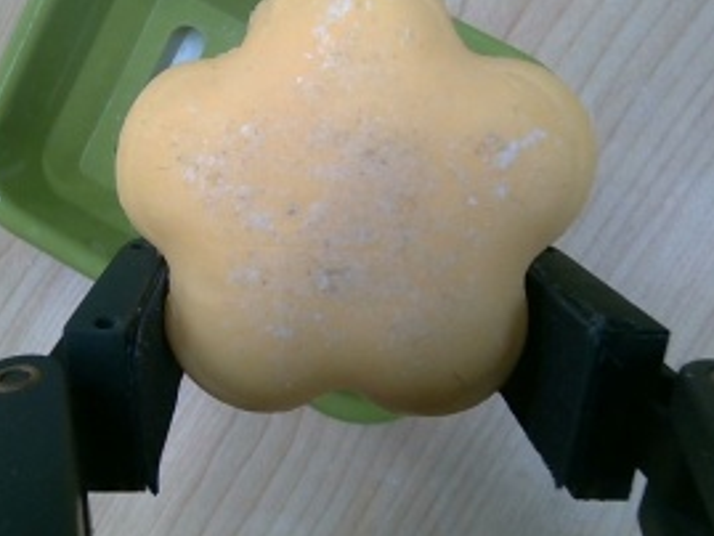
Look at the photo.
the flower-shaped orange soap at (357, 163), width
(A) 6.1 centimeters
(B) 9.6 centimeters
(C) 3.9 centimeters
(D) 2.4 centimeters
(A)
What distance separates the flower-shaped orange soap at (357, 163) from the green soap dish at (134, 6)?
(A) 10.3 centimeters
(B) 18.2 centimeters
(A)
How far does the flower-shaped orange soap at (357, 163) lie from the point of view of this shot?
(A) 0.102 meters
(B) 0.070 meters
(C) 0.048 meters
(B)
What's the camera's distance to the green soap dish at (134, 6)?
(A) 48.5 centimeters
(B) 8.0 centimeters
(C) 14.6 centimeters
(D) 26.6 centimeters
(C)
